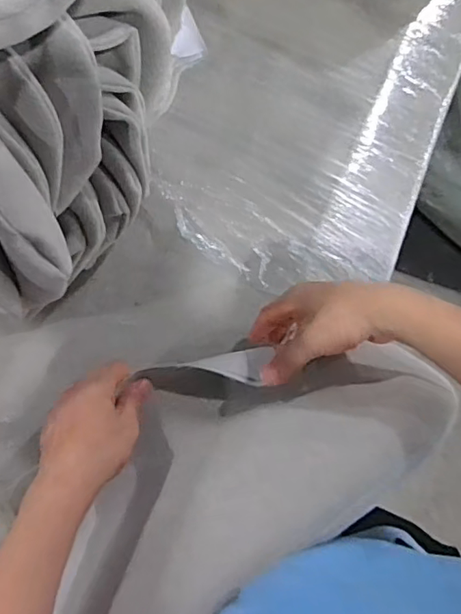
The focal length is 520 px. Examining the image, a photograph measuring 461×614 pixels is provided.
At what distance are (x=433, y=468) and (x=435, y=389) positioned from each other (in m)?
1.022

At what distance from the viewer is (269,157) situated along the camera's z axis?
2.246 feet

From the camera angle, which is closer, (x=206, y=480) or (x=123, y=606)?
(x=123, y=606)

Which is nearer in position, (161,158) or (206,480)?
(206,480)

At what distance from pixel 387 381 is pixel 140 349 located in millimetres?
279

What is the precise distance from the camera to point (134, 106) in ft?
1.425

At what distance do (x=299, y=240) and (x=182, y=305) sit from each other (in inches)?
6.68

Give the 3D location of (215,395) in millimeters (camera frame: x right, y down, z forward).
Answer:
(-18, 88, 556)

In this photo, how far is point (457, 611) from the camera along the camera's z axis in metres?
0.307

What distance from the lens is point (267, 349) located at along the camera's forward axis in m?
0.551

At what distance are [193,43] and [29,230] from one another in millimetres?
310

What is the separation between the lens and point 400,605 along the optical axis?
0.327 m

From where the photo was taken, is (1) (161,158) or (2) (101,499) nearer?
(2) (101,499)

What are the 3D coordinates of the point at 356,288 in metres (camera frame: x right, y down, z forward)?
(0.104, -0.019, 0.451)

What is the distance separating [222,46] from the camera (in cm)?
70.1

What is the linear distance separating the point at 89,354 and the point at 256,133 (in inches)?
14.33

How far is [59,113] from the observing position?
1.287ft

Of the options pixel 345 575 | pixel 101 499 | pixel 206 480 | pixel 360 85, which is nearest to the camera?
pixel 345 575

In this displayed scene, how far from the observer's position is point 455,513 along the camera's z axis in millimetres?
1410

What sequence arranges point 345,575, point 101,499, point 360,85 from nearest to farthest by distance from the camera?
point 345,575
point 101,499
point 360,85

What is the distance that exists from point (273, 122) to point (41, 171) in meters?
0.379

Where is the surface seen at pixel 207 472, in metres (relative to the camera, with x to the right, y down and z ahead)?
(-0.023, 0.144, 0.490)

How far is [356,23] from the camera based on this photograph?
28.23 inches
